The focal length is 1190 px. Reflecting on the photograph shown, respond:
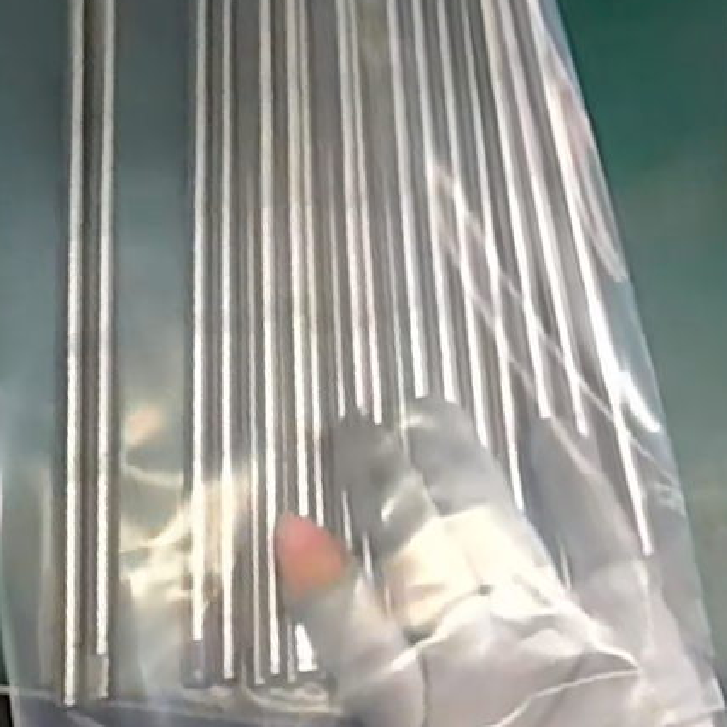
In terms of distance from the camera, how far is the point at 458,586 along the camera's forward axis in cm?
31.3

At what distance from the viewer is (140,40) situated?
37.7 cm

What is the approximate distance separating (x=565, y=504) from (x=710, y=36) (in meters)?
0.171

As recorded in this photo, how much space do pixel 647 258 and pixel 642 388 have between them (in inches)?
1.83

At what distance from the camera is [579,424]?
0.340 metres

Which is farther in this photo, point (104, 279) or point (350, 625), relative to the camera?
point (104, 279)

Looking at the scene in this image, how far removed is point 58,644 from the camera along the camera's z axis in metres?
0.329

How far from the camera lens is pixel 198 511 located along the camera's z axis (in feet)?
1.119

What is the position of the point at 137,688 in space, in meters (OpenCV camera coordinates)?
(-0.062, 0.088, 0.329)

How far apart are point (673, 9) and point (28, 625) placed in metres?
0.283

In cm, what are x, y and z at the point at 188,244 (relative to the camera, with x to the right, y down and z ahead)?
(-5.4, -3.7, 36.0)

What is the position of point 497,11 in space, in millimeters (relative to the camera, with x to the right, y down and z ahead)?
(42, -112, 372)

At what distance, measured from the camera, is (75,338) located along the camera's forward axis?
0.351 m

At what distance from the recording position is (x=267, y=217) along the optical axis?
359 mm

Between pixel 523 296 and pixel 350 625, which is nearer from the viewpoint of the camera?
pixel 350 625

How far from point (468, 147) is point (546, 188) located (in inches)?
1.05

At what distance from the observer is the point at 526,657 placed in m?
0.304

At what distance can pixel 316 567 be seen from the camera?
0.319m

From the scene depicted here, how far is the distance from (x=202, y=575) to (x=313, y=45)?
16.8cm

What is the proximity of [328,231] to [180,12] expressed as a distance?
0.092 m

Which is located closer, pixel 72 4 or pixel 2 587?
pixel 2 587
